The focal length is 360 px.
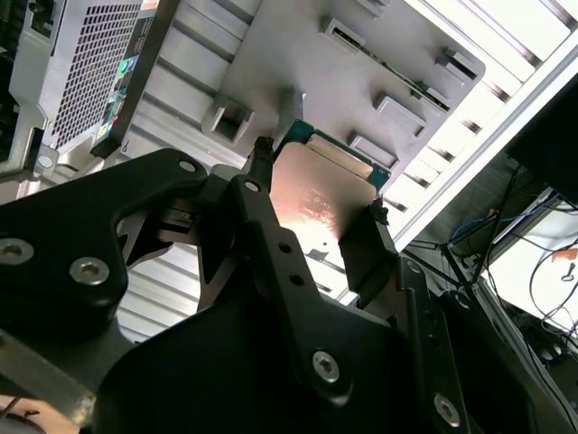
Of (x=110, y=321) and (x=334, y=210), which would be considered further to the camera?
(x=334, y=210)

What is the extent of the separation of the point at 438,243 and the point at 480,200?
0.25m

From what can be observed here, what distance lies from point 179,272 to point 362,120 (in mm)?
317

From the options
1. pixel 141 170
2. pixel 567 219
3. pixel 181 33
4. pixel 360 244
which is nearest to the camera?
pixel 141 170

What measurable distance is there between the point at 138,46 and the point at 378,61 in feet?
0.73

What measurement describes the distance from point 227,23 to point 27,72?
19.3 cm

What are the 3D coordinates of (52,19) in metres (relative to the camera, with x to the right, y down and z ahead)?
(-0.123, -0.103, 0.185)

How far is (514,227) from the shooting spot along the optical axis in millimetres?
1272

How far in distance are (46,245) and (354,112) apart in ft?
1.14

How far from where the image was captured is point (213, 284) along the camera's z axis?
0.10 m

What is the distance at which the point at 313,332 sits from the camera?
0.07 m

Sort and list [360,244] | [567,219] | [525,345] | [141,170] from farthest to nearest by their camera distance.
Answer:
[567,219], [525,345], [360,244], [141,170]

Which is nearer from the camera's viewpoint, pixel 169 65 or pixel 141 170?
pixel 141 170

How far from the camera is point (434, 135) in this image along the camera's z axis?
0.39 meters

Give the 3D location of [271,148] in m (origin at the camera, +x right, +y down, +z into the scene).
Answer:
(-0.006, -0.026, 0.142)

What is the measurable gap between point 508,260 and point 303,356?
159.8 cm

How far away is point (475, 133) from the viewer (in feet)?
1.28

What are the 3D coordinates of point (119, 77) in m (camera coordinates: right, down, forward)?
(-0.150, -0.123, 0.317)

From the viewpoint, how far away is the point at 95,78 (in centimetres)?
27.0

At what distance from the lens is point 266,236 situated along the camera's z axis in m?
0.09

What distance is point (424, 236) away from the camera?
1.52m

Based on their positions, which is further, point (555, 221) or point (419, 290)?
point (555, 221)

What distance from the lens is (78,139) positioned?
0.30 meters
